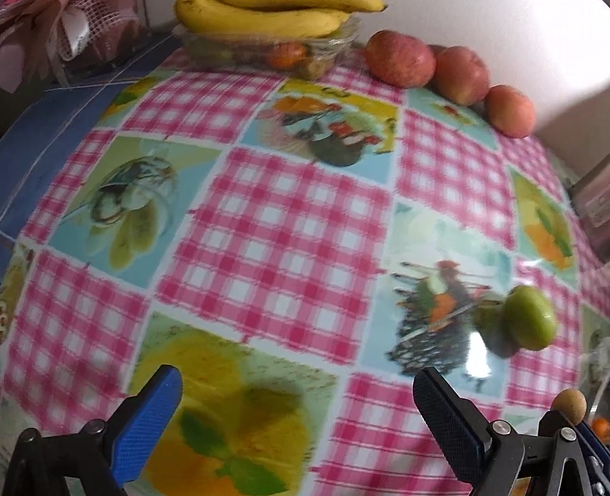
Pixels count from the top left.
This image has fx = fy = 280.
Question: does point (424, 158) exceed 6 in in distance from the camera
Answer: Yes

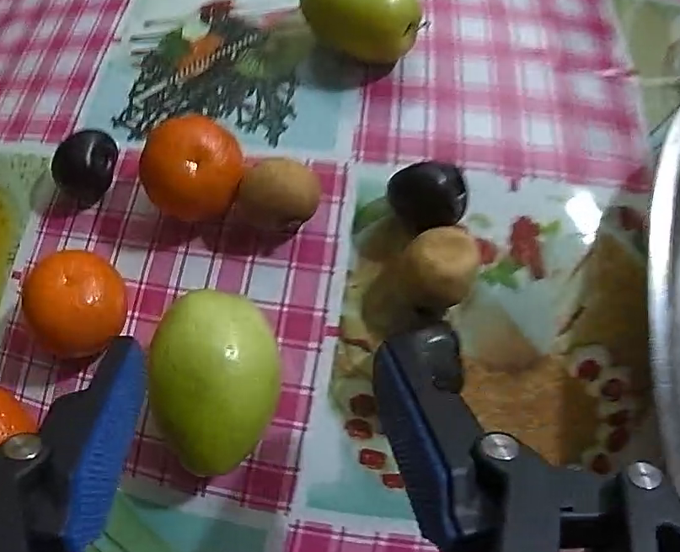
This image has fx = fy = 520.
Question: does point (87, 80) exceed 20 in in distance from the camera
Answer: No

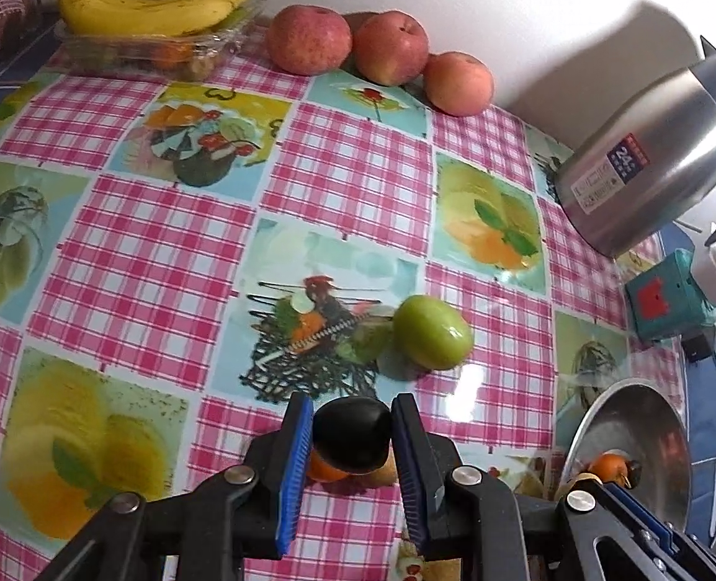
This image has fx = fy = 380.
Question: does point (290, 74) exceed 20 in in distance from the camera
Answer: No

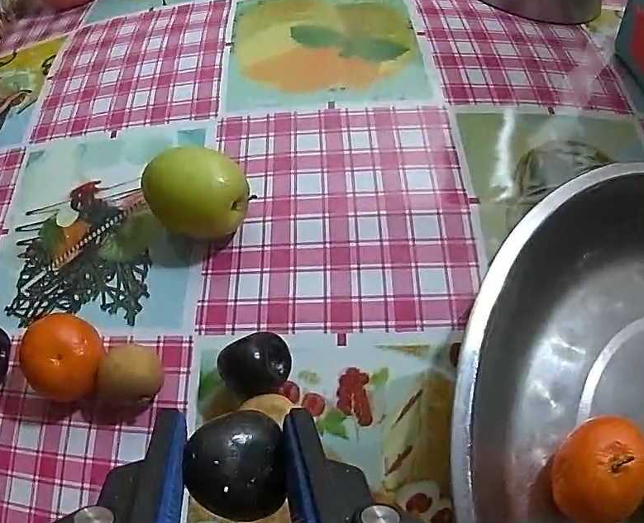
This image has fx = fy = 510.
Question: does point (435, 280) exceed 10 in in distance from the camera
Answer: No

